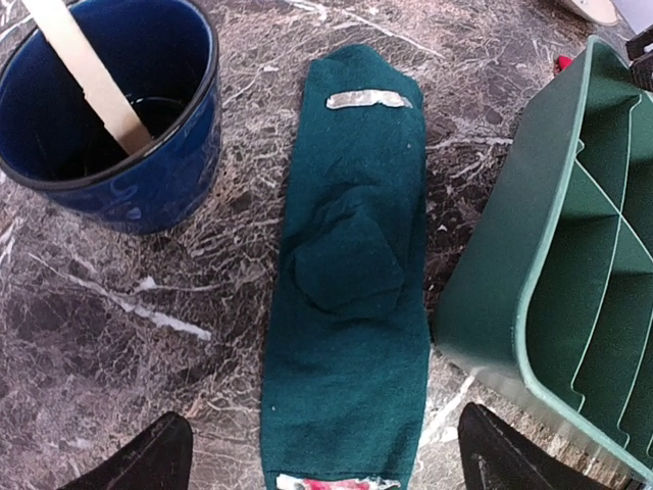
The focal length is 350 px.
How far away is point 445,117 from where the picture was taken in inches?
8.29

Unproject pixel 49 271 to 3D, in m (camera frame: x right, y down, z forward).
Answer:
(-0.145, 0.013, 0.151)

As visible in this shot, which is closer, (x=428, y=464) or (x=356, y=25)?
(x=428, y=464)

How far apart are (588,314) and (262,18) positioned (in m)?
0.260

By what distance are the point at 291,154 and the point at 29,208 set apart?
0.158 m

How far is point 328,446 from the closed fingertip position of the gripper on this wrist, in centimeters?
7.7

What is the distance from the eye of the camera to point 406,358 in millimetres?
165

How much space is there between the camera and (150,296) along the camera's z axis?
0.160 metres

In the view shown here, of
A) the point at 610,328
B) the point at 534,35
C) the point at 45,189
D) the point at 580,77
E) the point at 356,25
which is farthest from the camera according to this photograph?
the point at 534,35

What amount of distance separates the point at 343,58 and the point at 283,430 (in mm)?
210

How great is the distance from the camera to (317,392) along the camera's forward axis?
0.521ft

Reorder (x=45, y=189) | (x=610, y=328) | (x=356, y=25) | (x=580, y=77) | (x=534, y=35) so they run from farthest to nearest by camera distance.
(x=534, y=35) → (x=356, y=25) → (x=610, y=328) → (x=580, y=77) → (x=45, y=189)

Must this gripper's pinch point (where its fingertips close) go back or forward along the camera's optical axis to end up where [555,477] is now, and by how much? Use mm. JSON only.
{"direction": "back", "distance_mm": 43}

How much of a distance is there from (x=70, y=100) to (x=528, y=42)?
35.7 cm

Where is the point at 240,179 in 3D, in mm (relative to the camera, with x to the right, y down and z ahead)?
(-41, -35, 179)

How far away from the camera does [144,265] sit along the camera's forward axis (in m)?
0.162

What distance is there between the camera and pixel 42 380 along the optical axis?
14.0 centimetres

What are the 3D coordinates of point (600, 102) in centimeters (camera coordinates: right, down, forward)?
(20.3, -10.3, 18.0)

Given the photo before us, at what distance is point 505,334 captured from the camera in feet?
0.351

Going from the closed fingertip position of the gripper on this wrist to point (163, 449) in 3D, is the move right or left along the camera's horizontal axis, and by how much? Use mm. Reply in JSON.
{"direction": "left", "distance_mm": 41}

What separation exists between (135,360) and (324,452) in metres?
0.105

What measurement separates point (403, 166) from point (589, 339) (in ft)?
0.413

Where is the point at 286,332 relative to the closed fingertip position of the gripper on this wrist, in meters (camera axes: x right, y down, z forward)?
(-0.017, -0.011, 0.074)

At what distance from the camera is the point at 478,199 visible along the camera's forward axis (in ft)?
0.669

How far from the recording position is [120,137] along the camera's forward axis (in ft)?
0.414

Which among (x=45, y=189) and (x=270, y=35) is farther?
(x=270, y=35)

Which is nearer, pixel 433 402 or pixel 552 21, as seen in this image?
pixel 433 402
